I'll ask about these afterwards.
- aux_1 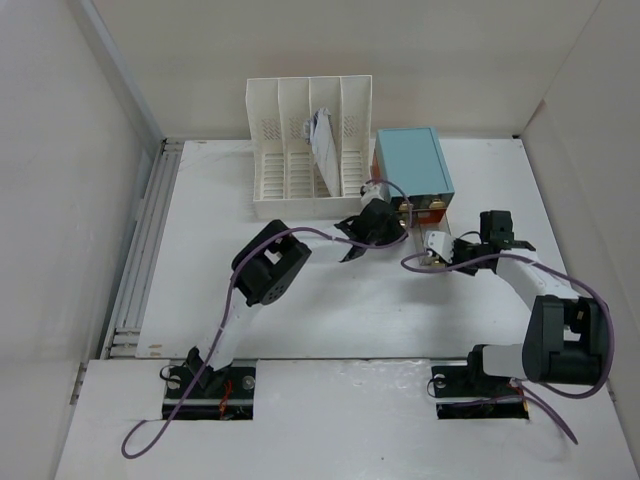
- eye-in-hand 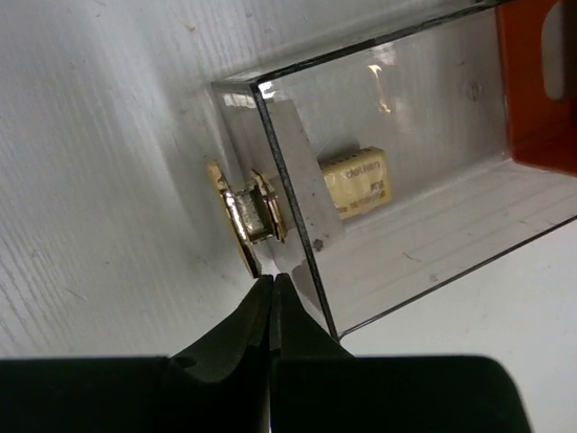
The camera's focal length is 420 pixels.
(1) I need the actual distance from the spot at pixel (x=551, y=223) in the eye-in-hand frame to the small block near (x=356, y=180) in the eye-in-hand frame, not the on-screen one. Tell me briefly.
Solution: 0.071 m
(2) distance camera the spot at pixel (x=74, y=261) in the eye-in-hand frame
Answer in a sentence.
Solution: I'd say 0.153 m.
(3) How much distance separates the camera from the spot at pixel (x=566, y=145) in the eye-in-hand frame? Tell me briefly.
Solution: 0.193 m, roughly.
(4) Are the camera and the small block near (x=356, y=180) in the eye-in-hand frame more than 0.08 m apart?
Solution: Yes
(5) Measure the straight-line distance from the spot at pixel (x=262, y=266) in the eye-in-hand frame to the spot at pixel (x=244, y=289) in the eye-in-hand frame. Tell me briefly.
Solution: About 0.014 m, straight-line.
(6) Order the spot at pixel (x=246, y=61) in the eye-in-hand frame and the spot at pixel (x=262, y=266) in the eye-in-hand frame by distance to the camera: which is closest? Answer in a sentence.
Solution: That's the spot at pixel (x=246, y=61) in the eye-in-hand frame.
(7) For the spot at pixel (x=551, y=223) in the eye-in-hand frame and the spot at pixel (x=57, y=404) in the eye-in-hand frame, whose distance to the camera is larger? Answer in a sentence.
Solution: The spot at pixel (x=551, y=223) in the eye-in-hand frame lies farther out.
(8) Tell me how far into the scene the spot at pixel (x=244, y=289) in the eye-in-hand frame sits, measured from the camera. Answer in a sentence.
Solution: It's about 0.180 m away.
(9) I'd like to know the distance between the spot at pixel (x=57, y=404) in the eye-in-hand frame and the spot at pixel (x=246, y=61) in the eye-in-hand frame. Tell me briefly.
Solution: Approximately 0.142 m.
